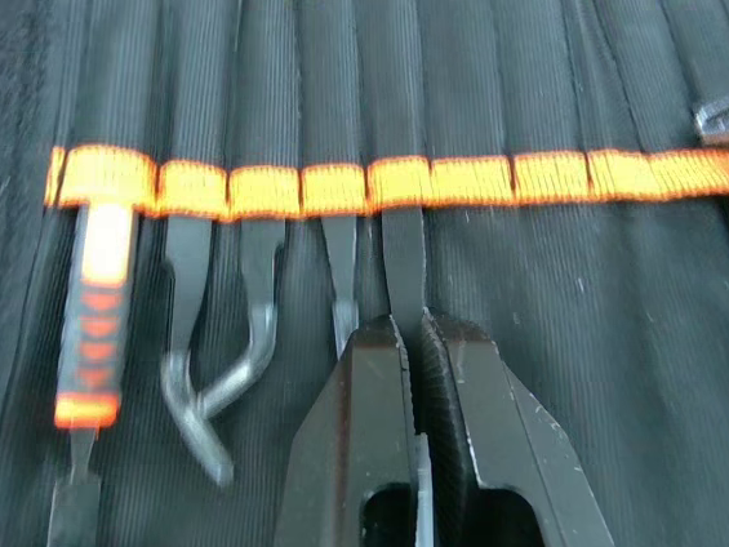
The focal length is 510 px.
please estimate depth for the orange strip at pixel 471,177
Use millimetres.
108 millimetres
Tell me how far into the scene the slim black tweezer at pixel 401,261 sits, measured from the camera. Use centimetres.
10.2 centimetres
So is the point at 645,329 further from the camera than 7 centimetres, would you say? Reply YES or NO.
YES
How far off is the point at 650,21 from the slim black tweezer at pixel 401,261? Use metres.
0.084 metres
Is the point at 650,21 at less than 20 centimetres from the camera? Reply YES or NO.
YES
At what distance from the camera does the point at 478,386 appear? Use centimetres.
7.0 centimetres
